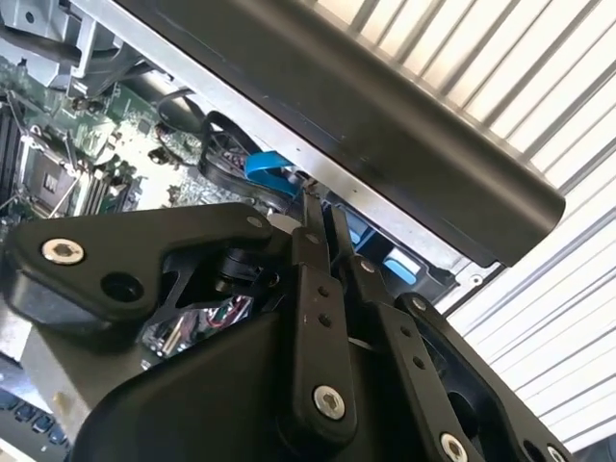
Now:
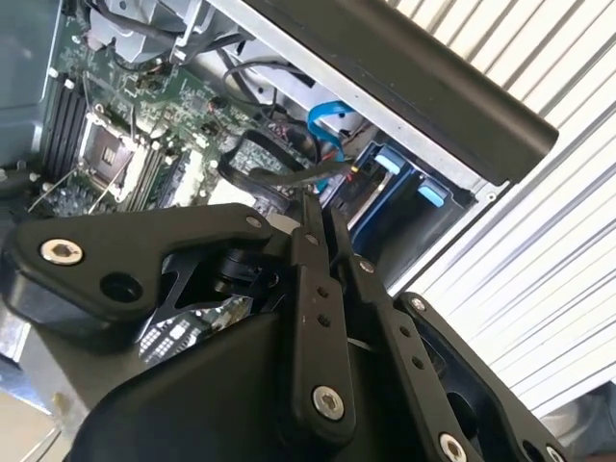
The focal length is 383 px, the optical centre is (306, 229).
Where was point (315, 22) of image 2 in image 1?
[238, 52]
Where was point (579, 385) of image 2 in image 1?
[578, 438]
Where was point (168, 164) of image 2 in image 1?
[114, 195]
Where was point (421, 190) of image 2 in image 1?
[387, 263]
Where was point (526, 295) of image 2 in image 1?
[520, 341]
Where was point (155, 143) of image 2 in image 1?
[98, 172]
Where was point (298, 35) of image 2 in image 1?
[218, 68]
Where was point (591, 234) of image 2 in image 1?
[593, 279]
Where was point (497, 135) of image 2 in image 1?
[483, 205]
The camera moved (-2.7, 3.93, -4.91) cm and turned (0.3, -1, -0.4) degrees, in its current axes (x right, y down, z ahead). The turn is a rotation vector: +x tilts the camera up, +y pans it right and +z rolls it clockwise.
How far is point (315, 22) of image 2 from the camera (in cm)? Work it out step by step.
Match in image 1: (238, 52)
Lens distortion: small
Corrected for the turn = (238, 52) rotated by (-0.3, 1, 0.4) degrees = (246, 54)
Disparity in x = 246 - 315 = -69 px
Pixels from centre = 246 - 306 = -60 px
Depth = (focal length * move right - pixels from centre * move ahead) / disparity = (383 * (-2.7) - (-60) * (-4.91)) / (-69) = (-1034.1 - 294.6) / (-69) = -1328.7 / (-69) = 19.3 cm
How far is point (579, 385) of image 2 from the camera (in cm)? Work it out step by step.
Match in image 1: (578, 438)
Lens distortion: small
Corrected for the turn = (578, 438) rotated by (-0.3, 1, 0.4) degrees = (587, 445)
Disparity in y = 445 - 385 = 60 px
Pixels from centre = 445 - 229 = 216 px
Depth = (focal length * move down - pixels from centre * move ahead) / disparity = (383 * 3.93 - 216 * (-4.91)) / 60 = (1505.19 - (-1060.56)) / 60 = 2565.75 / 60 = 42.8 cm
